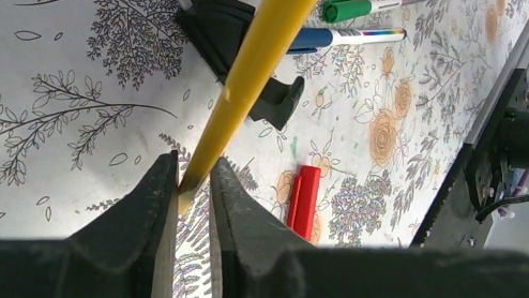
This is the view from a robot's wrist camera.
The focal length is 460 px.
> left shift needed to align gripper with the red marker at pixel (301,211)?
No
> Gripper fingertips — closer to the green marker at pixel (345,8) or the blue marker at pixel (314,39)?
The blue marker
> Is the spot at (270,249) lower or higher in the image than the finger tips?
Lower
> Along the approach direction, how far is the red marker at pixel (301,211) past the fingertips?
41 millimeters
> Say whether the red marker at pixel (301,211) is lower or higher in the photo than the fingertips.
Lower
